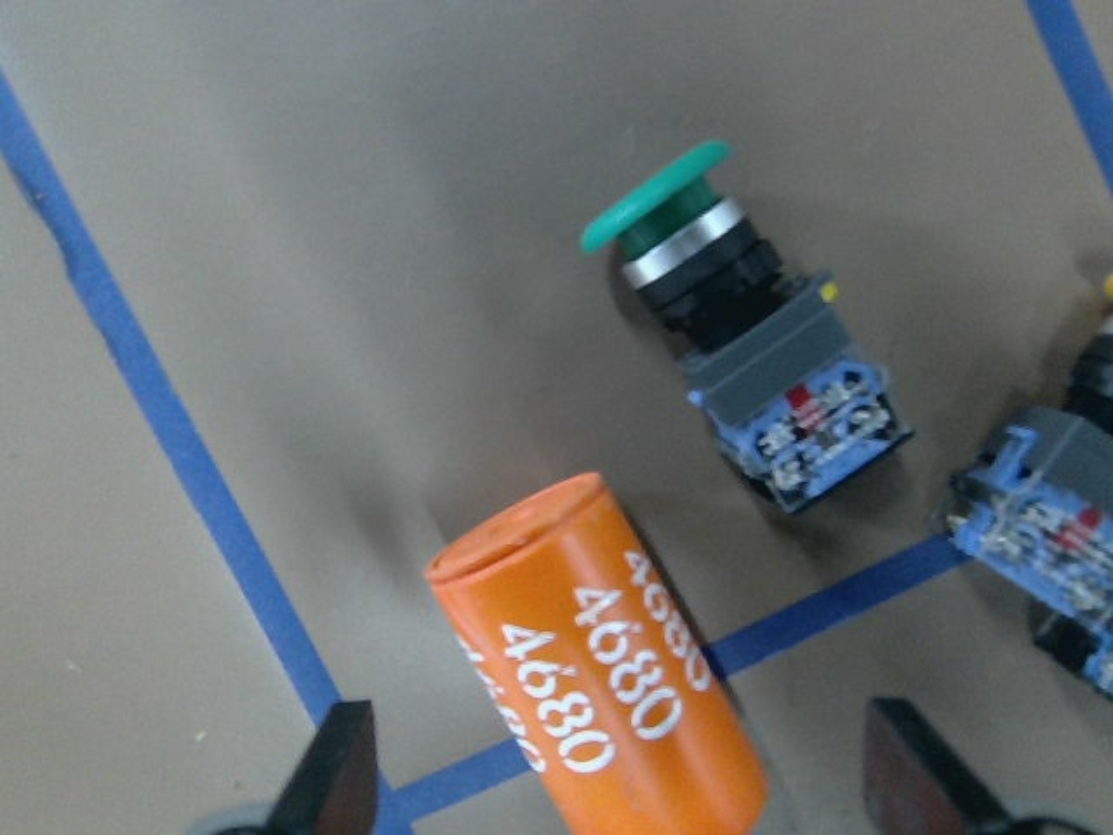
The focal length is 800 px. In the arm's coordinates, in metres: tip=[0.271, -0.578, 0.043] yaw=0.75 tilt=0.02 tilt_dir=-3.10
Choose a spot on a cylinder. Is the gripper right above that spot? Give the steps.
Cylinder: at (581, 647)
Where the gripper would land: (622, 703)
Error right in the image ≈ -0.008 m
Error up in the image ≈ 0.012 m
Image right, in the arm's axes = (cos(yaw), sin(yaw)) = (cos(0.75), sin(0.75)) = (0.732, 0.682)
Image up, in the arm's axes = (-sin(yaw), cos(yaw)) = (-0.682, 0.732)
Move = error right × image right + error up × image up = -0.008 × (0.732, 0.682) + 0.012 × (-0.682, 0.732) = (-0.014, 0.003) m
Goal = tip + move = (0.271, -0.578) + (-0.014, 0.003) = (0.257, -0.575) m
Distance to move = √((-0.014)² + 0.003²) = 0.014 m
Lined up (within 0.02 m)? 0.014 < 0.02, so yes
